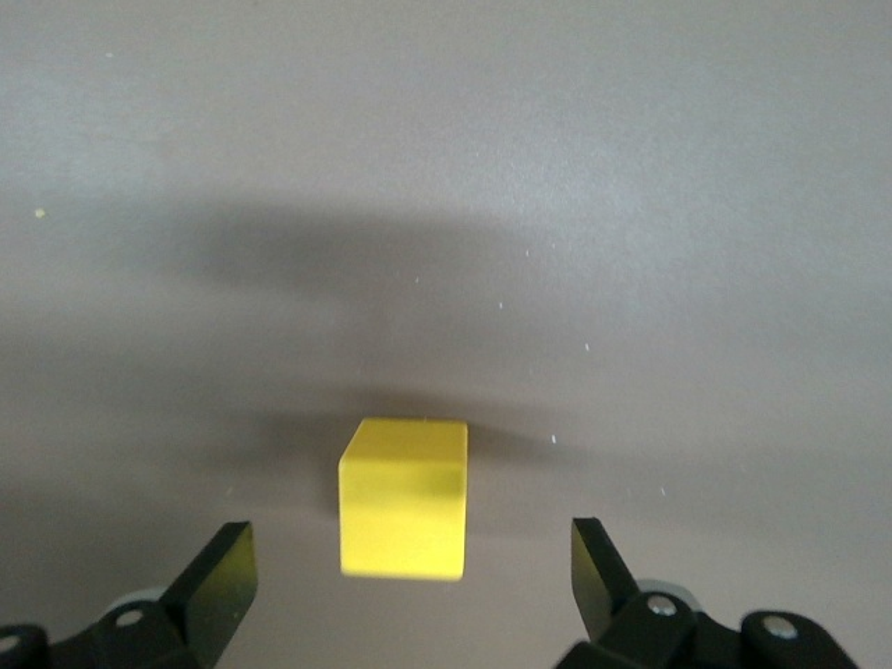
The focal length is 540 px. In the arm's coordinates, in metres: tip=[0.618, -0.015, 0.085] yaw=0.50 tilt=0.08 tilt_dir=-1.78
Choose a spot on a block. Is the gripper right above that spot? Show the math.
Block: pixel (404, 467)
Where the gripper would land: (426, 473)
Gap right in the picture ~ -0.008 m
Gap up in the picture ~ 0.002 m
Picture right, in the arm's axes = (cos(yaw), sin(yaw)) = (cos(0.50), sin(0.50)) = (0.878, 0.479)
Picture up, in the arm's axes = (-sin(yaw), cos(yaw)) = (-0.479, 0.878)
Move = gap right * picture right + gap up * picture up = -0.008 * (0.878, 0.479) + 0.002 * (-0.479, 0.878) = (-0.008, -0.002) m
Goal = tip + move = (0.618, -0.015) + (-0.008, -0.002) = (0.610, -0.017) m
Length of the move = sqrt((-0.008)**2 + (-0.002)**2) = 0.008 m
Lined up (within 0.02 m)? 0.008 < 0.02, so yes
